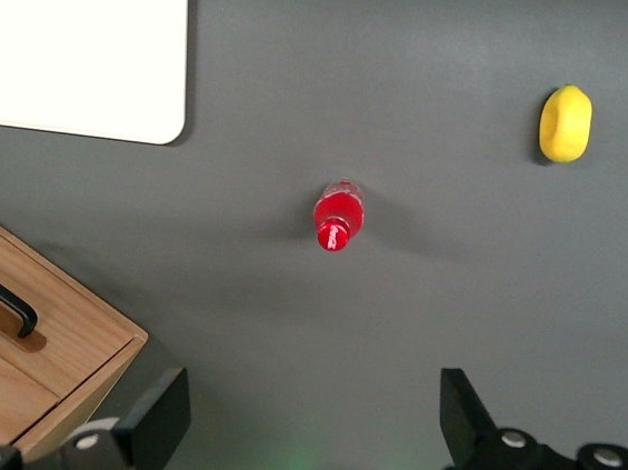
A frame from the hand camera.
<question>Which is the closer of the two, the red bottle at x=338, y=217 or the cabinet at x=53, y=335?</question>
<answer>the red bottle</answer>
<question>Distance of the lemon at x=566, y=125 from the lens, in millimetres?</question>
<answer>468 mm</answer>
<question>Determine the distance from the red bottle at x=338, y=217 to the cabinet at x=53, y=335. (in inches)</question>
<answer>15.3 in</answer>
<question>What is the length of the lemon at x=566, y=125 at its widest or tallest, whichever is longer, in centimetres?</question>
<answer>8.6 cm</answer>
